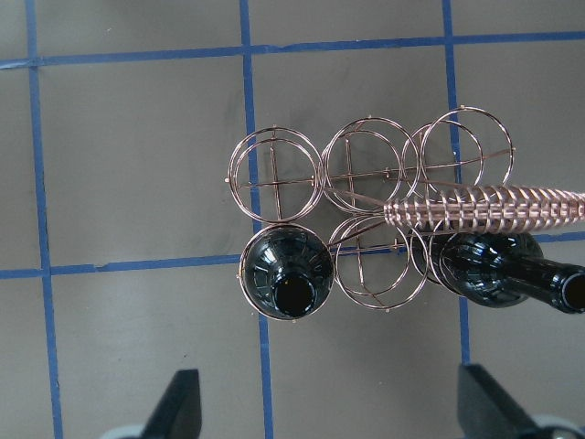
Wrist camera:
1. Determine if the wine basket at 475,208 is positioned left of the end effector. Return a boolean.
false
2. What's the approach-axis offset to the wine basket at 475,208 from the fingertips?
Roughly 0.6 in.
